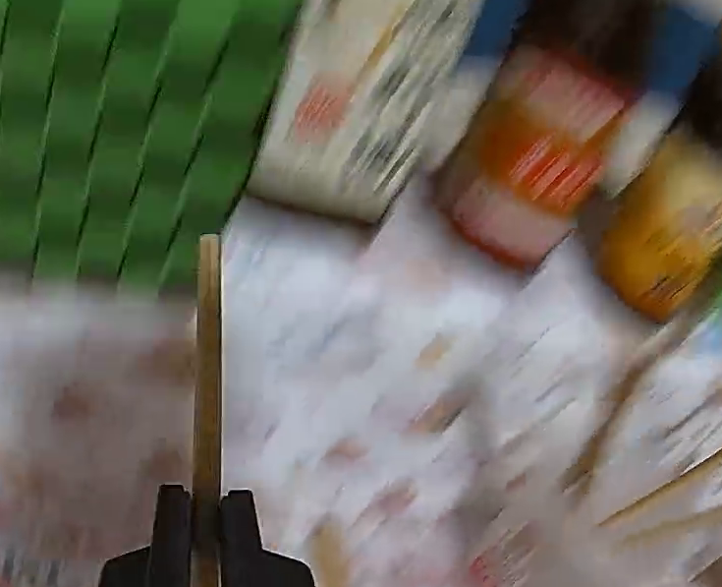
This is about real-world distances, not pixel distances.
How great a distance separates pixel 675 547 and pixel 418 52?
0.257 metres

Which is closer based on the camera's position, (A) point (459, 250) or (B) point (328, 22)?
(B) point (328, 22)

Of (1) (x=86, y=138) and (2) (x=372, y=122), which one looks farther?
(2) (x=372, y=122)

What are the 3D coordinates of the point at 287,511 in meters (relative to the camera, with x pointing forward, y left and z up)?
(0.307, 0.036, -0.116)

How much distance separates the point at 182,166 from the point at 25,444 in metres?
0.167

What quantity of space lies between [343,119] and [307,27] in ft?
0.121

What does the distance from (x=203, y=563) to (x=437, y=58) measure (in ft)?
0.593

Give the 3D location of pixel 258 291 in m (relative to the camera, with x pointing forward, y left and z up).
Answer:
(0.217, 0.037, 0.001)

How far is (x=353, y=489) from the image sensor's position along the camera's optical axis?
31.5cm

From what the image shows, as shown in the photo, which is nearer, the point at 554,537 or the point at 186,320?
the point at 186,320

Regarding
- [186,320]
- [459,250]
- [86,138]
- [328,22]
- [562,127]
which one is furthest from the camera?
[459,250]

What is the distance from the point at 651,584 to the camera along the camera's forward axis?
1.216 ft

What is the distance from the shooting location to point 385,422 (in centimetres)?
28.4

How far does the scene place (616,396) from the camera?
1.052ft

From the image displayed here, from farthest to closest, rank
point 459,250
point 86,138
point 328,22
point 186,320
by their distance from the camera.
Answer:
point 459,250
point 186,320
point 328,22
point 86,138

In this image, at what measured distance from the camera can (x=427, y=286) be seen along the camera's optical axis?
0.827ft

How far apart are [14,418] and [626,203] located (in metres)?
0.328

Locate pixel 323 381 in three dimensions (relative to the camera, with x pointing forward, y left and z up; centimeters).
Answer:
(25.5, 1.6, -3.7)

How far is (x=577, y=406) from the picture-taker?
1.041 feet

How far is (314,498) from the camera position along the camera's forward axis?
12.26 inches

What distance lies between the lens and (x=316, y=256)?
234 mm

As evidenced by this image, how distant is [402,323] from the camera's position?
0.245 metres

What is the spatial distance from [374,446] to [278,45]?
0.208m
